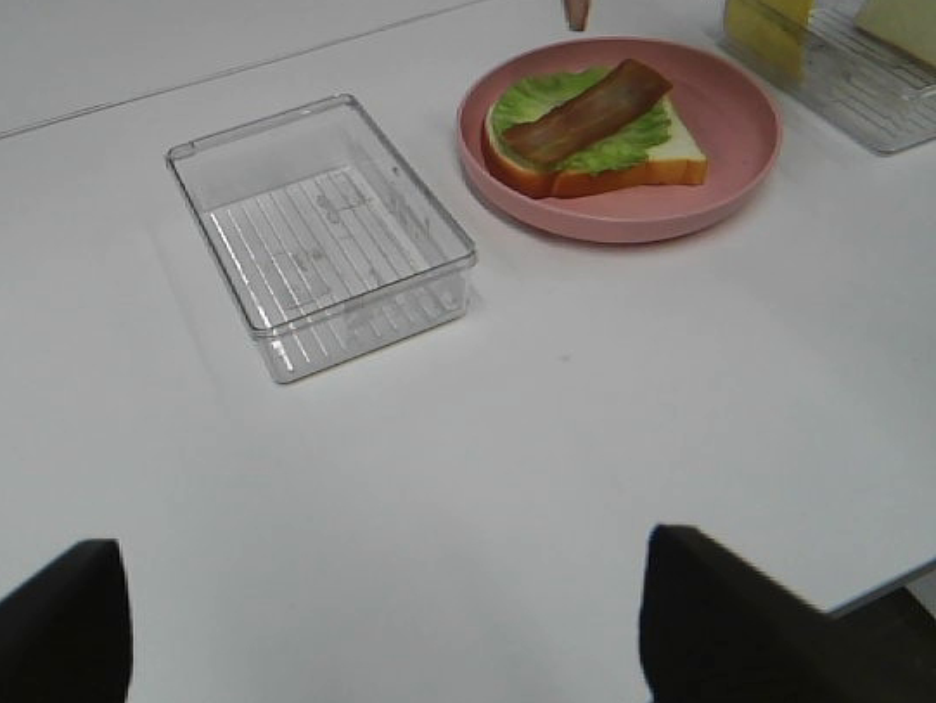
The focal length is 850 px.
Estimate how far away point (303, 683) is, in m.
0.36
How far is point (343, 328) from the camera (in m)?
0.47
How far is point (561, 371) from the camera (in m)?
0.47
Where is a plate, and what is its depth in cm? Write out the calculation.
Pixel: (734, 120)
Endpoints: (459, 139), (781, 139)
Size in pixels = 781 − 459 = 322 px
True size ≈ 20.4 cm
Depth = focal length × true size ÷ size in pixels = 850 × 20.4 ÷ 322 = 53.9 cm
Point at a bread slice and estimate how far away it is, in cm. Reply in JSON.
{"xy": [677, 163], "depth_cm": 54.7}
